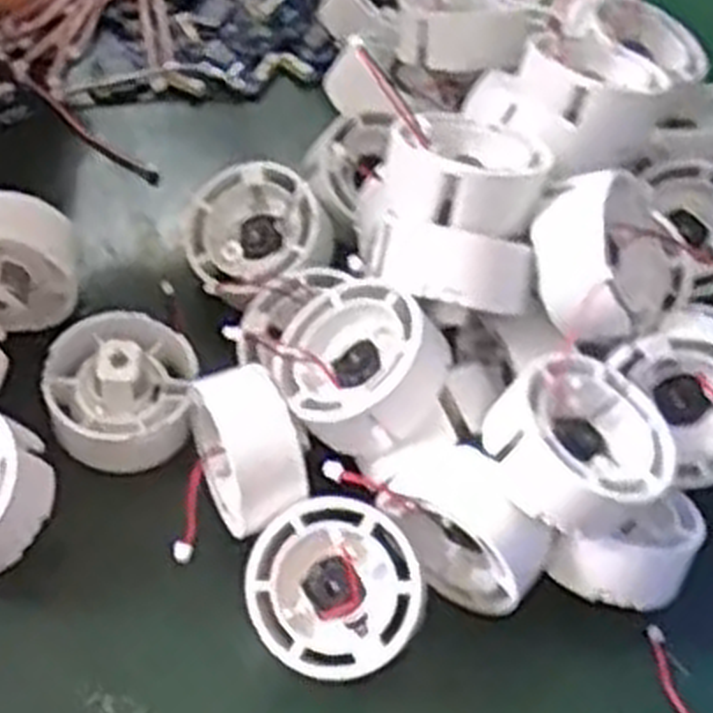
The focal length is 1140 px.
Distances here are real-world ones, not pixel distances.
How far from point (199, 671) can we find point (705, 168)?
0.899 feet

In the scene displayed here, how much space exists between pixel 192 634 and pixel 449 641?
87mm

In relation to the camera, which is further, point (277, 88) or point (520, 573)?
point (277, 88)

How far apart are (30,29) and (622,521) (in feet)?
1.18

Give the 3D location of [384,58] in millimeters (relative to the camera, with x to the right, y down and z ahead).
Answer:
(12, -133, 514)

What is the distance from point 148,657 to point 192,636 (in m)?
0.02

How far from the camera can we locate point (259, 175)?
0.45 meters

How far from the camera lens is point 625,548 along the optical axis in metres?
0.37

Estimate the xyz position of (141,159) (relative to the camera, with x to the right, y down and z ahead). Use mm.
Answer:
(-96, -88, 509)

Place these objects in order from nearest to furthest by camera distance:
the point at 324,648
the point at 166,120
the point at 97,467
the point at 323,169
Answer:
the point at 324,648
the point at 97,467
the point at 323,169
the point at 166,120

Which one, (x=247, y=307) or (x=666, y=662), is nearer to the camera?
(x=666, y=662)

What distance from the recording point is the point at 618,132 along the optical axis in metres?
0.44

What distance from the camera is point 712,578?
1.345 feet

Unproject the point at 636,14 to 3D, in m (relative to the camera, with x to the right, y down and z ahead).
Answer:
(0.120, -0.147, 0.503)

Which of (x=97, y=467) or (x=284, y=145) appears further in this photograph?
(x=284, y=145)

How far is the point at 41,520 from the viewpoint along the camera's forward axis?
1.224 feet

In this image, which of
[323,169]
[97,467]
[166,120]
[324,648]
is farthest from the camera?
[166,120]

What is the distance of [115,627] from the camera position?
379 mm

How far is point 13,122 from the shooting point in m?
0.51

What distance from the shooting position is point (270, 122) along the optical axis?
0.54 meters

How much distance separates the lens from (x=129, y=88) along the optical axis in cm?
53.1

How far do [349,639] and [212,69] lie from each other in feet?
0.95
